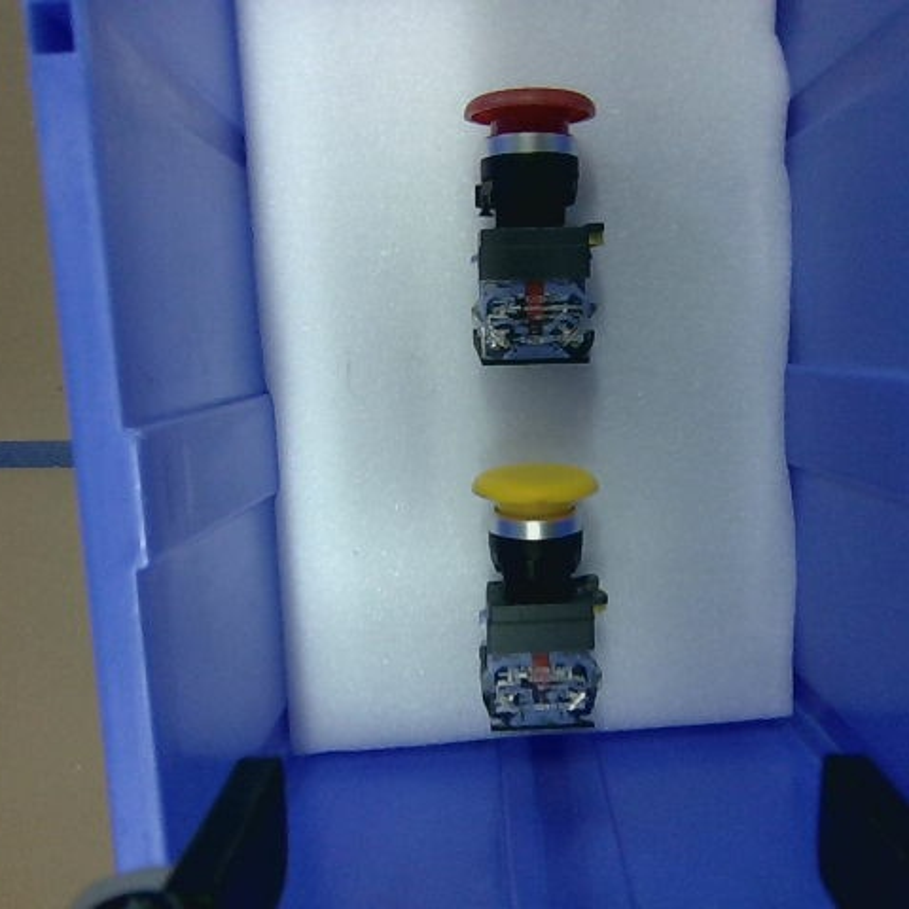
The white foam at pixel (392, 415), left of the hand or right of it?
Relative to the gripper, the white foam at pixel (392, 415) is on the left.

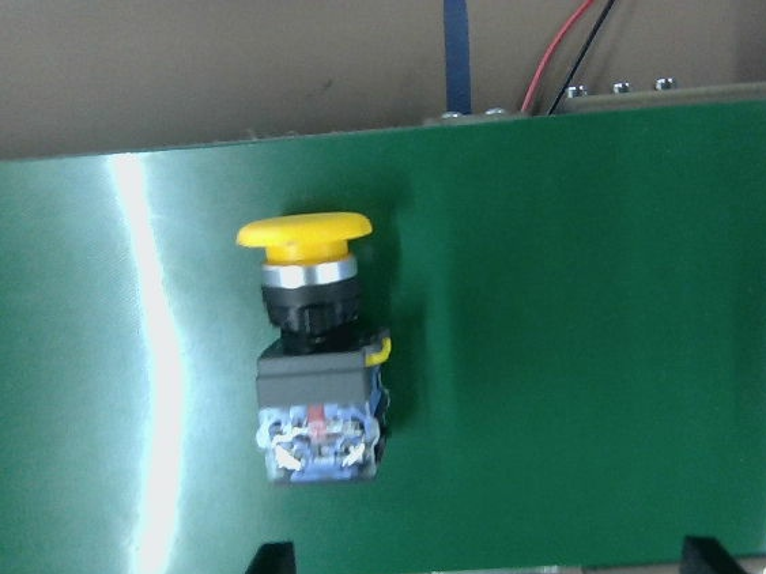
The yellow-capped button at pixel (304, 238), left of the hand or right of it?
Relative to the gripper, the yellow-capped button at pixel (304, 238) is on the left.

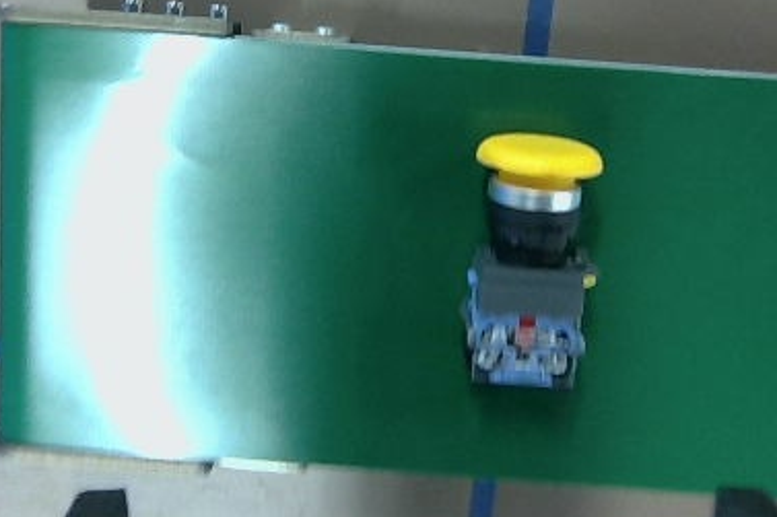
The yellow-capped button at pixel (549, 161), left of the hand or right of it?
Relative to the gripper, the yellow-capped button at pixel (549, 161) is on the right.

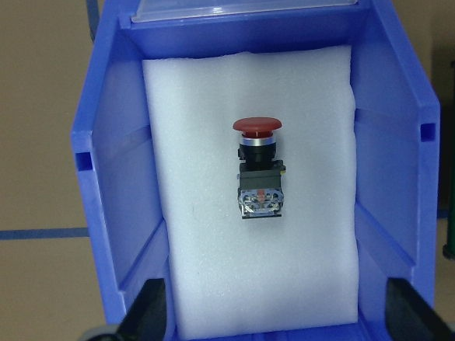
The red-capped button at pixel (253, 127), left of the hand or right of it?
Relative to the gripper, the red-capped button at pixel (253, 127) is on the left.

